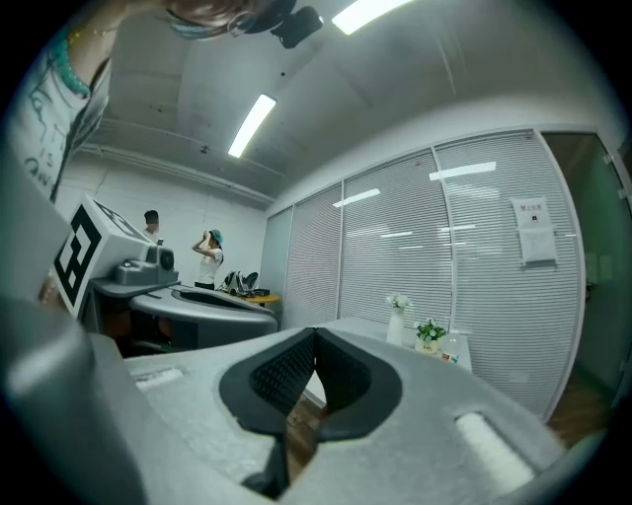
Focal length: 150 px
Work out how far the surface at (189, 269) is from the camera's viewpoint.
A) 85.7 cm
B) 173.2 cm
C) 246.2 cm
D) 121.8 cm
C) 246.2 cm
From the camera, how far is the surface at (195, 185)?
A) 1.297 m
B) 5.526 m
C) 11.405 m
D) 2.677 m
D) 2.677 m
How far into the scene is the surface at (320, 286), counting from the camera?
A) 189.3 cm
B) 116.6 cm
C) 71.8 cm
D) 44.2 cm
A) 189.3 cm
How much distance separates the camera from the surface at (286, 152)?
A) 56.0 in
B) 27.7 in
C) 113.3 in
C) 113.3 in
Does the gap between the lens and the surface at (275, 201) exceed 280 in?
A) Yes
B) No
B) No
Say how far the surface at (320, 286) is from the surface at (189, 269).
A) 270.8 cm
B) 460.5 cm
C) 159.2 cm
A) 270.8 cm
